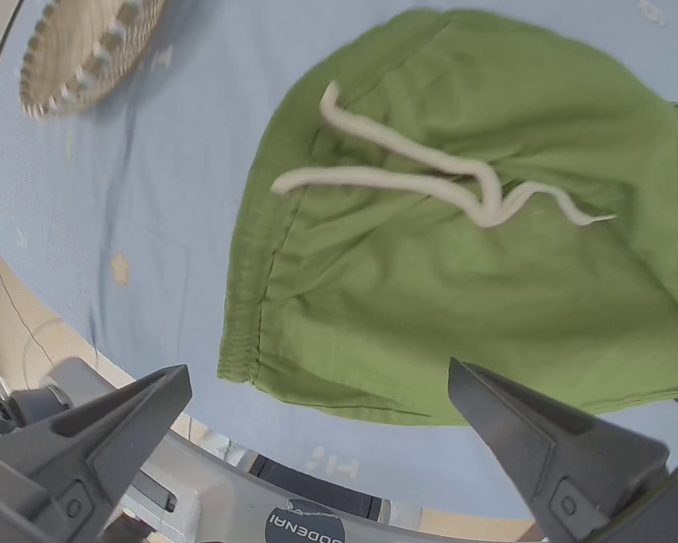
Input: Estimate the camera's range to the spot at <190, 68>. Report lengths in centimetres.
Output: 20.8 centimetres
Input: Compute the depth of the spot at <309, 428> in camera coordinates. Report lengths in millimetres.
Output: 245 millimetres
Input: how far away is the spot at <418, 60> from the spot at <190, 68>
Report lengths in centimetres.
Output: 22.0 centimetres
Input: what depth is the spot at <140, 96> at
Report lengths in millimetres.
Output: 220 millimetres
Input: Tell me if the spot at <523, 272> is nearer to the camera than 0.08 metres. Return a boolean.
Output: False
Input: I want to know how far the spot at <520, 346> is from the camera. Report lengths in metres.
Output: 0.199 metres
